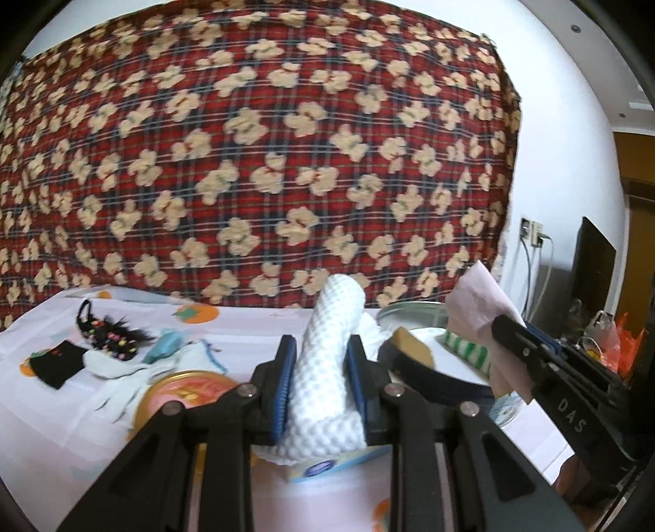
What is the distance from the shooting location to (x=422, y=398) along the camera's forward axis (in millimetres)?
73

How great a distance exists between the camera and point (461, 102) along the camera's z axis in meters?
0.435

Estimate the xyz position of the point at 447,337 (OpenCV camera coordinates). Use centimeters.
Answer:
(22.4, 10.1, 39.4)

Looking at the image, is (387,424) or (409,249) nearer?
(387,424)

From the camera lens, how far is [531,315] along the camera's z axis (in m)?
0.740

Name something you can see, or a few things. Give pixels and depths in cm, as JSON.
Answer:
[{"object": "round tin", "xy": [409, 311], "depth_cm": 43.7}, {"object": "white waffle cloth", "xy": [328, 368], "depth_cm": 9.1}]

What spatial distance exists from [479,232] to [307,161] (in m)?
0.487

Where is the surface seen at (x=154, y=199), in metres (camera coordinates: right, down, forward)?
(-0.309, -0.150, 0.373)

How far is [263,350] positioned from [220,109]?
0.423 metres

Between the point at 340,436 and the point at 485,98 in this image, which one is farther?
the point at 485,98

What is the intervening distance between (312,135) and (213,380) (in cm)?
42.5

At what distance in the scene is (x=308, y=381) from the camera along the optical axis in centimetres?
8.6

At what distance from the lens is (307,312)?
0.515m

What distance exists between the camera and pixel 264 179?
415 millimetres

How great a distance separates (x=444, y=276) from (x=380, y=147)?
36.2 cm

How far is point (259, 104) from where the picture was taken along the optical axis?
36.2 centimetres

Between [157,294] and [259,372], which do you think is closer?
[259,372]

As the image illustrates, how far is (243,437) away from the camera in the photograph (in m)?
0.059
